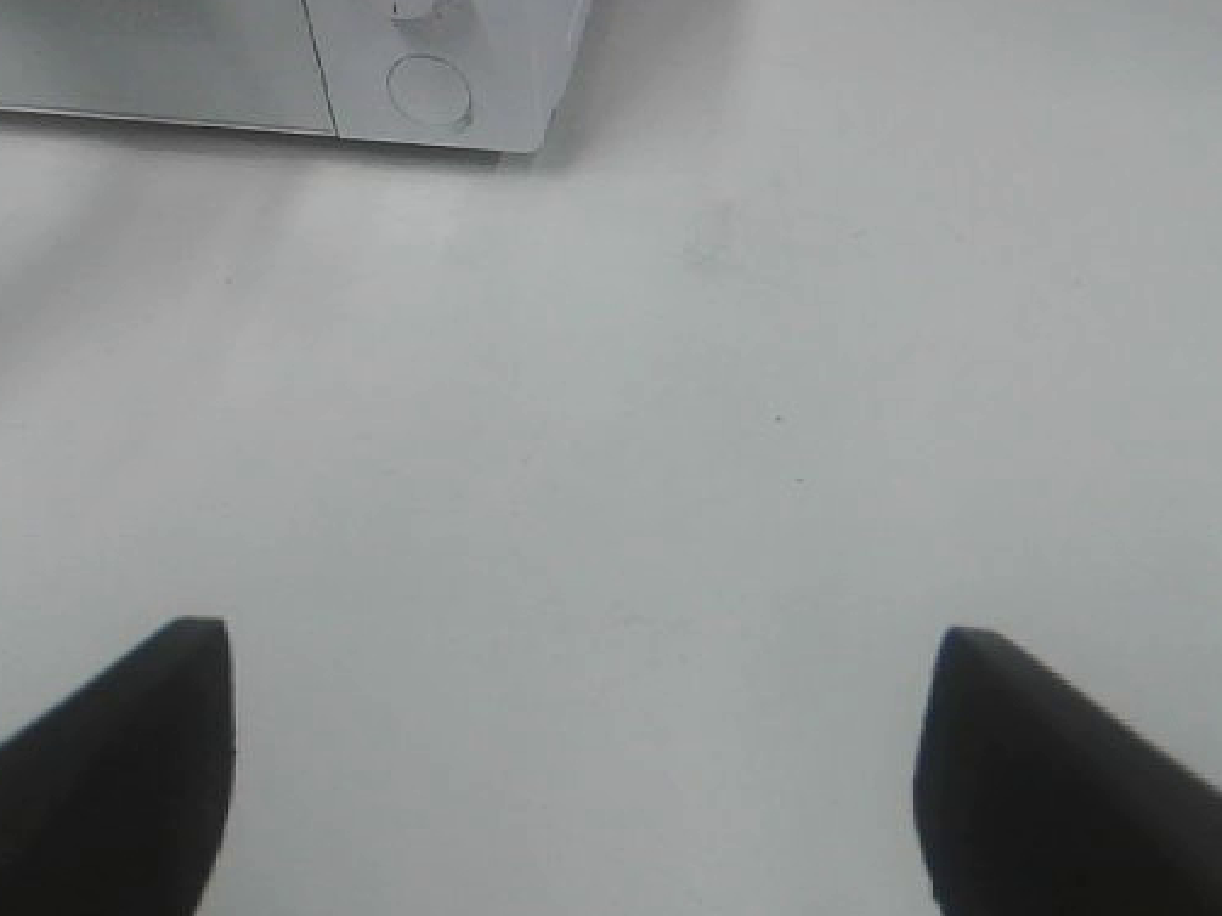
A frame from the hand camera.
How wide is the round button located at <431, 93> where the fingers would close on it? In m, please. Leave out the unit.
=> 0.034
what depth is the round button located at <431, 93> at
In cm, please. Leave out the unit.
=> 50.3
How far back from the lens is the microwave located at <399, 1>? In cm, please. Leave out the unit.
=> 45.4
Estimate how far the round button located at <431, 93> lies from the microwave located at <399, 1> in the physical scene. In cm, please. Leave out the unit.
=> 5.4
